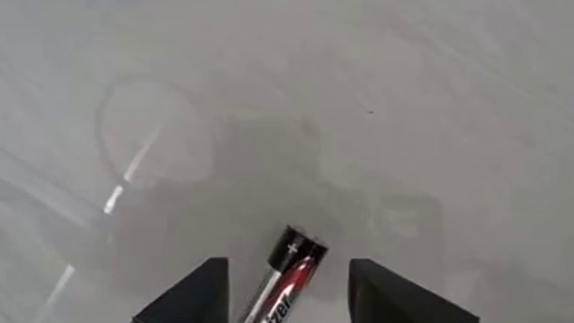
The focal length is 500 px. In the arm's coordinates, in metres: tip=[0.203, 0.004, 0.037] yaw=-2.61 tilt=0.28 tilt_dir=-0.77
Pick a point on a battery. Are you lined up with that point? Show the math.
Battery: pixel (297, 253)
Where the gripper would land: (287, 237)
Error right in the image ≈ 0.003 m
Error up in the image ≈ -0.004 m
Image right, in the arm's axes = (cos(yaw), sin(yaw)) = (cos(-2.61), sin(-2.61)) = (-0.862, -0.507)
Image up, in the arm's axes = (-sin(yaw), cos(yaw)) = (0.507, -0.862)
Move = error right × image right + error up × image up = 0.003 × (-0.862, -0.507) + (-0.004) × (0.507, -0.862) = (-0.005, 0.002) m
New position = tip + move = (0.203, 0.004) + (-0.005, 0.002) = (0.198, 0.006) m
Length of the move = √((-0.005)² + 0.002²) = 0.005 m
Lined up (within 0.02 m)? 0.005 < 0.02, so yes
